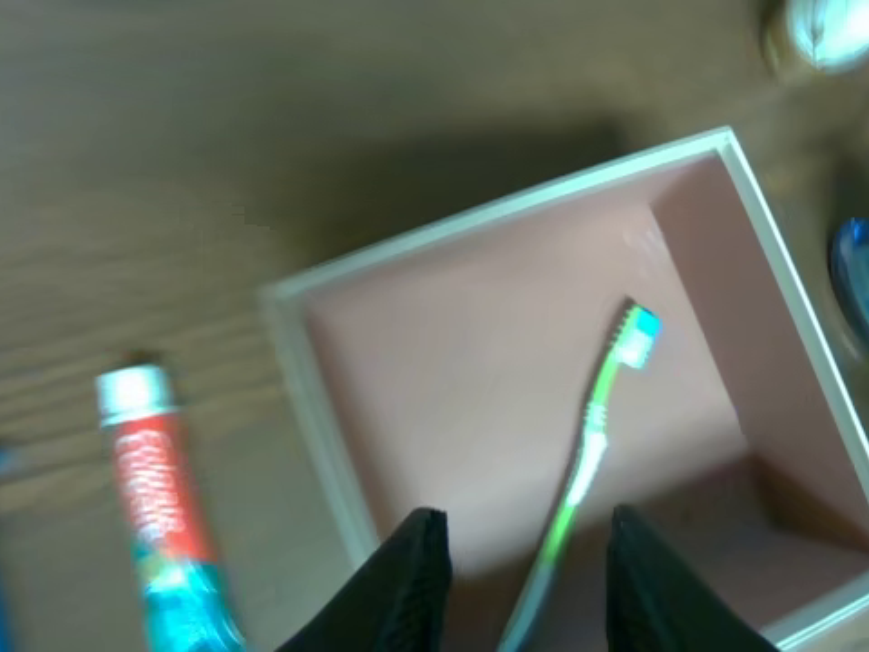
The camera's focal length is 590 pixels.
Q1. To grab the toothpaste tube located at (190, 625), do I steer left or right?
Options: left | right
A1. left

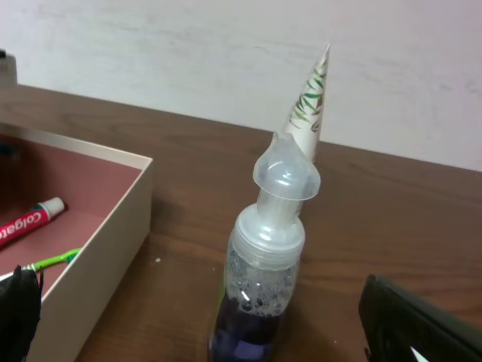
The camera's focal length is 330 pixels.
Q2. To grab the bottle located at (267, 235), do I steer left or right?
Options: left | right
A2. right

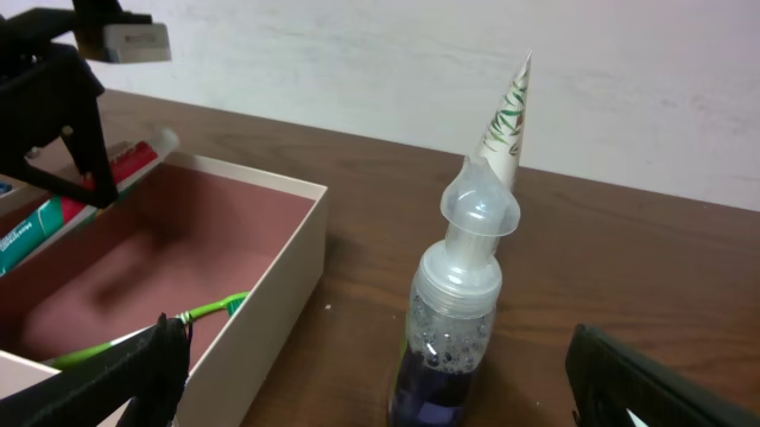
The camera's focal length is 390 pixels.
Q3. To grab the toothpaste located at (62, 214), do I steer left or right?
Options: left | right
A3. left

